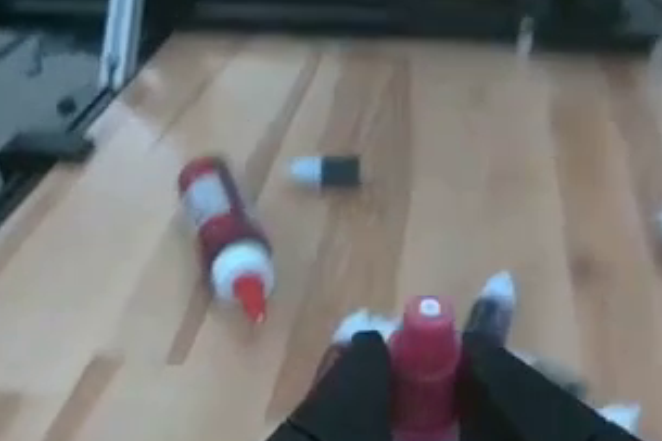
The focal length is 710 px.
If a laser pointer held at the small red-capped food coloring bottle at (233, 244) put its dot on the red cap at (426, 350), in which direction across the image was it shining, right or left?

right

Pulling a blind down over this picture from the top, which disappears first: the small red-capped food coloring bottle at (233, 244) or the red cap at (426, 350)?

the small red-capped food coloring bottle

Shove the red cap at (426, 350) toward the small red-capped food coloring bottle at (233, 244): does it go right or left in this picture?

left

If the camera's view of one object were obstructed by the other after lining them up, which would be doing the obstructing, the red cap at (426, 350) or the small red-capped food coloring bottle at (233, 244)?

the red cap

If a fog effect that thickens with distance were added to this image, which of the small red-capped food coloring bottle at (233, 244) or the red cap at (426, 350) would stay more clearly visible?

the red cap

